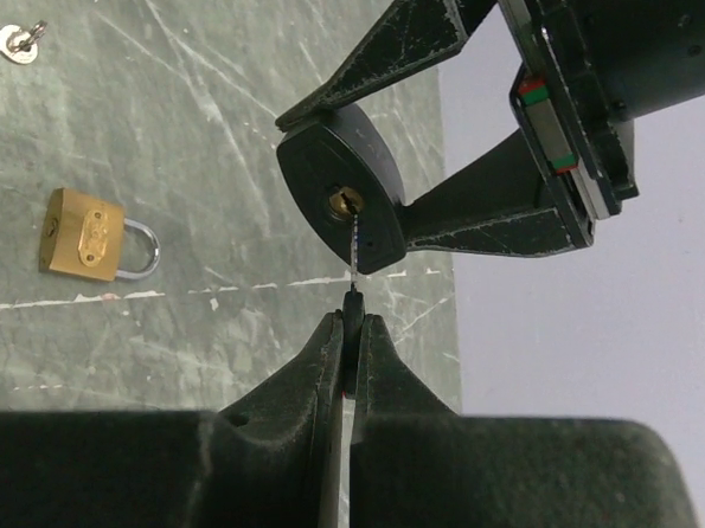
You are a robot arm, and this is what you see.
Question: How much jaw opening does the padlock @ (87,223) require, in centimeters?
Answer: Just about 3.6 cm.

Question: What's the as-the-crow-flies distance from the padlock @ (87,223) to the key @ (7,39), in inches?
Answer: About 3.2 in, straight-line.

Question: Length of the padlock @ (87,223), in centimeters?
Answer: Best guess, 6.0 cm.

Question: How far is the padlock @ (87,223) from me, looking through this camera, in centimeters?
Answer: Roughly 22.9 cm from the viewpoint.

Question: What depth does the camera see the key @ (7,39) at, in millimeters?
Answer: 215 mm, roughly.

